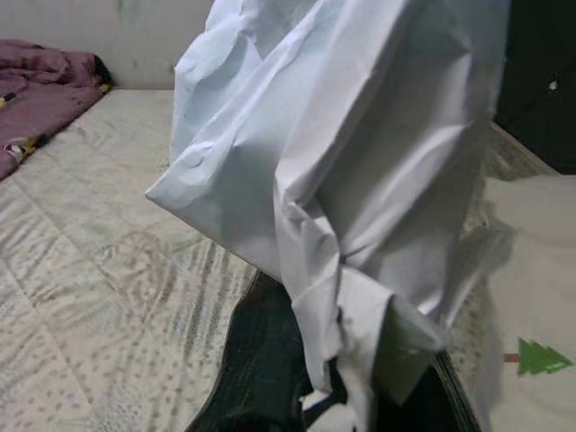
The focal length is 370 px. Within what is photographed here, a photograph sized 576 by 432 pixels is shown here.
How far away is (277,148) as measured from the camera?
68mm

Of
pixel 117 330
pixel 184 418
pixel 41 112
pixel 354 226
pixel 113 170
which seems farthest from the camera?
pixel 41 112

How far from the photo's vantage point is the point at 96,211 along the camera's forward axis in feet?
2.323

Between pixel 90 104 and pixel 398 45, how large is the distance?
1265 millimetres

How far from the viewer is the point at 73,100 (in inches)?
42.79

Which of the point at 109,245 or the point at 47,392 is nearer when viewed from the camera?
the point at 47,392

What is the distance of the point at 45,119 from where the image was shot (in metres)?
0.980

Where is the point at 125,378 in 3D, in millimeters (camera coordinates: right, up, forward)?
(-195, -198, 440)

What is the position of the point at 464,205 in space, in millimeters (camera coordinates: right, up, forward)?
(34, 1, 70)

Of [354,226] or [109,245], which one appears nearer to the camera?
[354,226]

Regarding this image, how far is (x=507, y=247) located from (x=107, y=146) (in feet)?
2.922

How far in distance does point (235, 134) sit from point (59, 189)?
839 mm

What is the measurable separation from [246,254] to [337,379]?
0.028 m

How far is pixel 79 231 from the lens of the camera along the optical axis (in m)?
0.661

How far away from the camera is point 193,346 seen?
0.477 m

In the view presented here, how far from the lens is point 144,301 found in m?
0.535

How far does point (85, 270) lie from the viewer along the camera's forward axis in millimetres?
583

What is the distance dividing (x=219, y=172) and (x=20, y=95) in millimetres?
1328

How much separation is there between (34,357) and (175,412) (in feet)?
0.668

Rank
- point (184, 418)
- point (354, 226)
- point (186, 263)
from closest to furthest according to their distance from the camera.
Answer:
point (354, 226) < point (184, 418) < point (186, 263)

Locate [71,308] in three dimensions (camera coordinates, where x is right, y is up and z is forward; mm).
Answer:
(-309, -136, 524)

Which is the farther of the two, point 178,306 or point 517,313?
point 178,306

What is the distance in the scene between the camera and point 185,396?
42.4 cm
